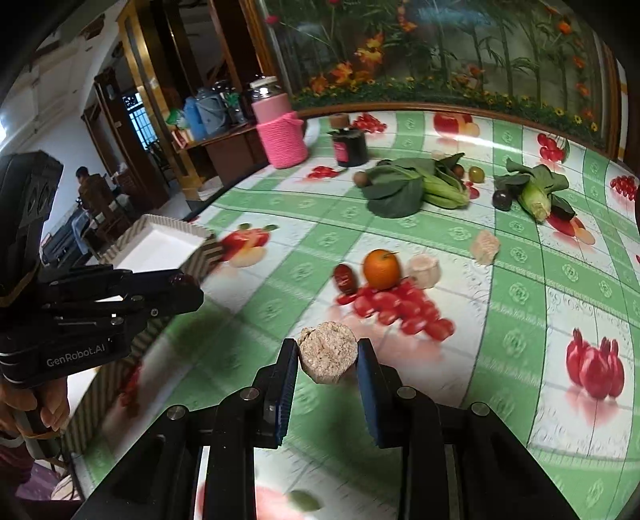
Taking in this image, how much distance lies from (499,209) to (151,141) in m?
4.81

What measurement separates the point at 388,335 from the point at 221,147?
5.280ft

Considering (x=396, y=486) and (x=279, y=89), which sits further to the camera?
(x=279, y=89)

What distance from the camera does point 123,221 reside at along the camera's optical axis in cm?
241.8

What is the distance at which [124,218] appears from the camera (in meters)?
2.38

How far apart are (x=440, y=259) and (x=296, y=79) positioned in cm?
141.1

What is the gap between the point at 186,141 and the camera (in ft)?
4.85

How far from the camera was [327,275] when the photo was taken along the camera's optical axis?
22.1cm

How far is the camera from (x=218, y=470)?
4.5cm

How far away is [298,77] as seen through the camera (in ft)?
3.31

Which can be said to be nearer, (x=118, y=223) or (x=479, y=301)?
(x=479, y=301)

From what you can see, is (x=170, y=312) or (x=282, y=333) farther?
(x=282, y=333)

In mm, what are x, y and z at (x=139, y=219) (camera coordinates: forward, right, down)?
(334, -320, -114)

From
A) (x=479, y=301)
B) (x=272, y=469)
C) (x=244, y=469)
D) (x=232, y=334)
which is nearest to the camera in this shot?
(x=244, y=469)

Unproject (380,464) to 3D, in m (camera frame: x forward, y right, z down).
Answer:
(0.112, 0.034, 0.104)

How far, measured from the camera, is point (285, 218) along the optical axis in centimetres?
30.6

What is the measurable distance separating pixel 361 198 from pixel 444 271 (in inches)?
6.05

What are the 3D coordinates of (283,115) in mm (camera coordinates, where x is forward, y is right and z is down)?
(361, -69, -302)

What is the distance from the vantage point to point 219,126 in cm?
121.6

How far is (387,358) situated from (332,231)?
6.09 inches

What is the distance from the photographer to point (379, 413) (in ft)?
0.23

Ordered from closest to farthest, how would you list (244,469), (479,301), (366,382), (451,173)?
(244,469) → (366,382) → (479,301) → (451,173)

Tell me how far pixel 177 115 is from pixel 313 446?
2.08 meters
